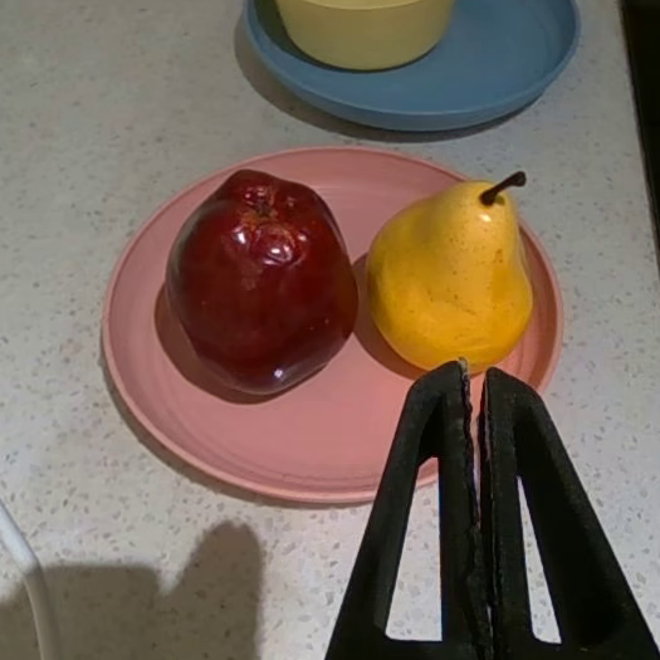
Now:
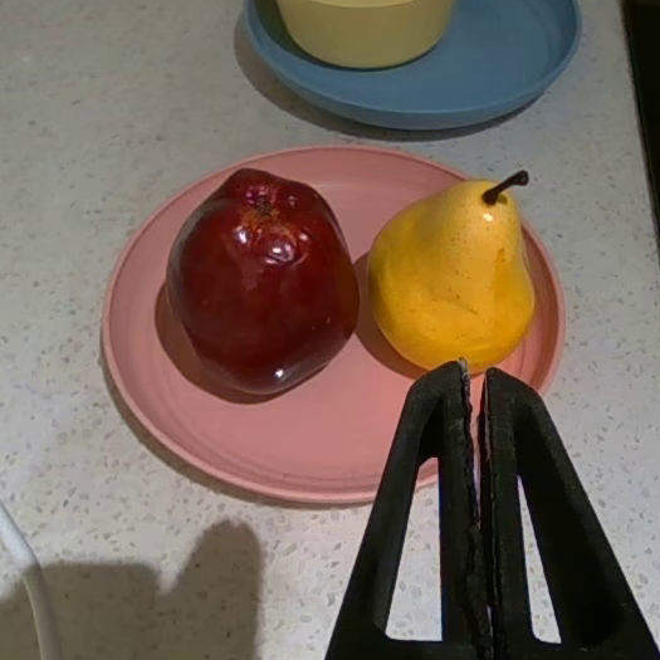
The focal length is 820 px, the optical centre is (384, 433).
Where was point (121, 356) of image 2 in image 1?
[121, 356]
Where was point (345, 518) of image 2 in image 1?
[343, 518]
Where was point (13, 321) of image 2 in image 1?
[13, 321]
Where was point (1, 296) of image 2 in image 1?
[2, 296]
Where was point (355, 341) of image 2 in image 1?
[353, 341]
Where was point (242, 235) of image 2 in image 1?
[240, 236]
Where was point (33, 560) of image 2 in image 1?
[33, 559]
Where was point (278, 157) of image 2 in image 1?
[277, 159]
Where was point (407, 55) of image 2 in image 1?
[407, 57]
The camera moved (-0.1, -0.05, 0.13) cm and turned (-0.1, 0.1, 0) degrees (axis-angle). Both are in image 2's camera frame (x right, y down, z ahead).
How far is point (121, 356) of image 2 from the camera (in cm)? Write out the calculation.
In image 1: (121, 356)
Lens distortion: small
Corrected for the turn = (121, 356) rotated by (0.1, -0.1, 0) degrees = (119, 355)
Disparity in x = 119 - 121 = -2 px, too small to triangulate
Estimated depth ≈ 33.3 cm
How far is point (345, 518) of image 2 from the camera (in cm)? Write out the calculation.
In image 1: (343, 518)
Lens distortion: small
Corrected for the turn = (343, 518) rotated by (0.1, -0.1, 0) degrees = (342, 517)
Disparity in x = 342 - 345 = -3 px, too small to triangulate
Estimated depth ≈ 32.4 cm
